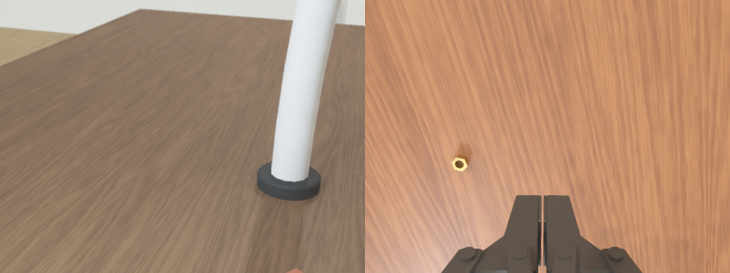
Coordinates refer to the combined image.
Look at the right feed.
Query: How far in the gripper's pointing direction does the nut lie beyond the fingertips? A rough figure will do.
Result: approximately 13 centimetres
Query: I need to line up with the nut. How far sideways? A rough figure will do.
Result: 8 centimetres to the left
